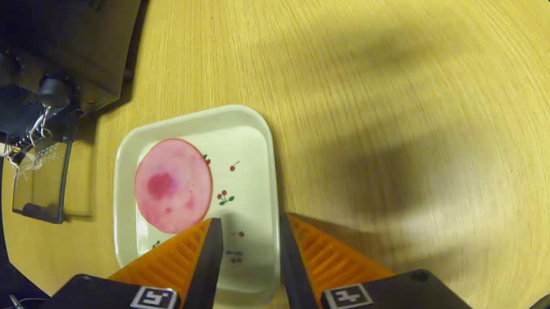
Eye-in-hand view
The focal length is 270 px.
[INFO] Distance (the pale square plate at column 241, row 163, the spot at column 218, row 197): 1.3 inches.
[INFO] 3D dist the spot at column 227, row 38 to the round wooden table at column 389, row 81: 5.9 inches.
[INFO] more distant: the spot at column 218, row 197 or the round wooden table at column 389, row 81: The spot at column 218, row 197.
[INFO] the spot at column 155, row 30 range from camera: 10.6 inches.
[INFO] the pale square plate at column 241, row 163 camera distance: 7.3 inches.
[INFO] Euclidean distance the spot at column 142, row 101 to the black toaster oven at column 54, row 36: 4.8 inches.
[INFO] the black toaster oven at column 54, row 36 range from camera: 5.9 inches.
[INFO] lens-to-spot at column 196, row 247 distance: 4.7 inches.
